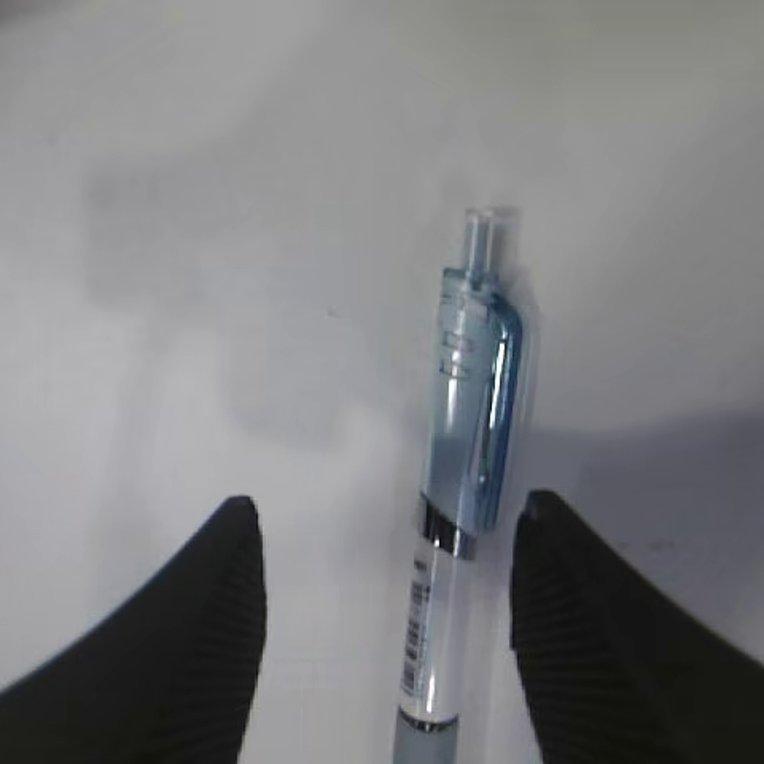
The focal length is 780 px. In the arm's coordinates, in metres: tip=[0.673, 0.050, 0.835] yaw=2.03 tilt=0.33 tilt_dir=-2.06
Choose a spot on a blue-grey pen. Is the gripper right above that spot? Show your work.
Blue-grey pen: pixel (478, 338)
Going straight down, the gripper lands at: (412, 454)
Error right in the image ≈ 0.013 m
Error up in the image ≈ 0.024 m
Image right, in the arm's axes = (cos(yaw), sin(yaw)) = (cos(2.03), sin(2.03)) = (-0.443, 0.896)
Image up, in the arm's axes = (-sin(yaw), cos(yaw)) = (-0.896, -0.443)
Move = error right · image right + error up · image up = 0.013 · (-0.443, 0.896) + 0.024 · (-0.896, -0.443) = (-0.027, 0.001) m
Goal = tip + move = (0.673, 0.050) + (-0.027, 0.001) = (0.646, 0.051) m
Distance to move = √((-0.027)² + 0.001²) = 0.027 m
Lined up (within 0.02 m)? 0.027 ≥ 0.02, so no
